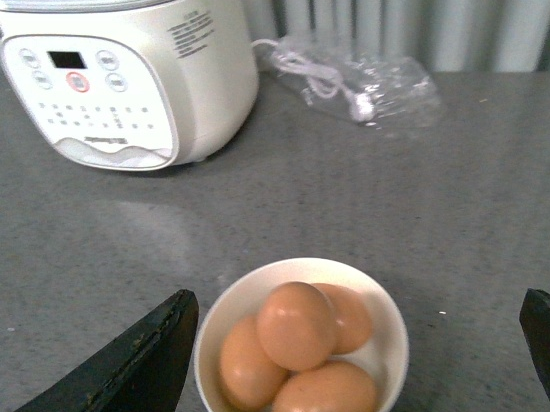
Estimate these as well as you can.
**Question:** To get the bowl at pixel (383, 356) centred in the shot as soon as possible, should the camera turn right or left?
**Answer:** Right.

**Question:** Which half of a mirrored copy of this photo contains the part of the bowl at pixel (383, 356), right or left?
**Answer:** Left.

